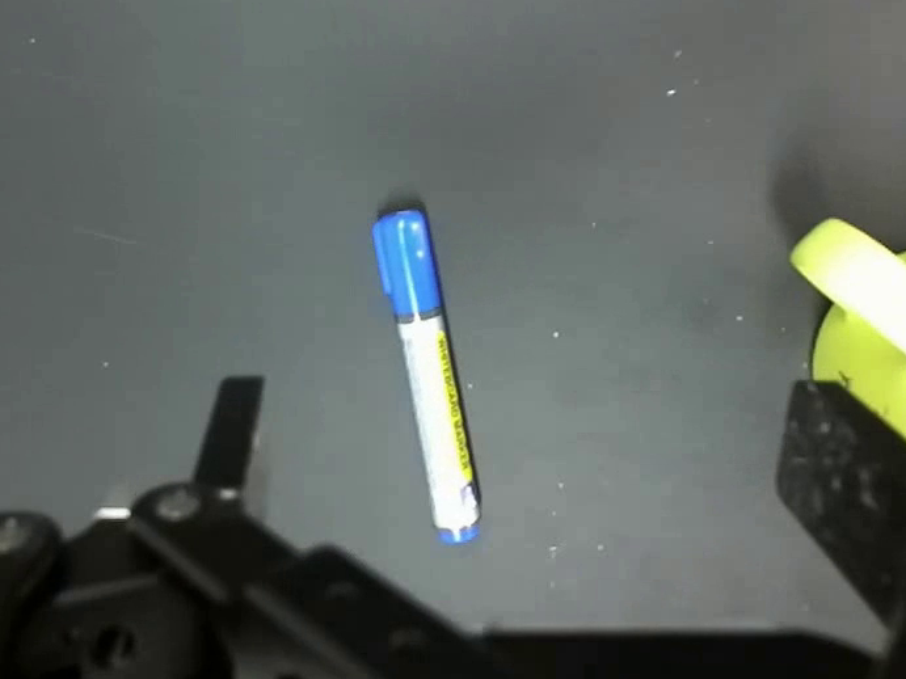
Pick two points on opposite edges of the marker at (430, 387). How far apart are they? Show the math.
True size ≈ 13.3 cm
Opposite edges: (396, 211), (460, 542)
Size in pixels = √((460 − 396)² + (542 − 211)²) = 337 px
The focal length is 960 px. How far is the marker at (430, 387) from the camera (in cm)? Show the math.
Distance from the camera = focal length × true size / size in pixels = 960 × 13.3 / 337 = 37.9 cm
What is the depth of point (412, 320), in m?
0.36
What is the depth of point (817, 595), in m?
0.37
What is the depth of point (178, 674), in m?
0.12
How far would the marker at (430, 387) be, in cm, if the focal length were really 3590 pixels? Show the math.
Distance from the camera = focal length × true size / size in pixels = 3590 × 13.3 / 337 = 141.7 cm
